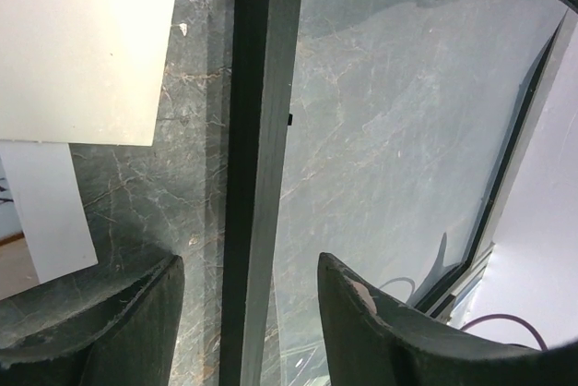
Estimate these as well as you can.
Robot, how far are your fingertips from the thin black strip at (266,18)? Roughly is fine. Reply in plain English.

About 84 millimetres from the thin black strip at (266,18).

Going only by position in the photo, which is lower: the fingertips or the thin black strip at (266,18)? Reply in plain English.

The fingertips are lower in the photo.

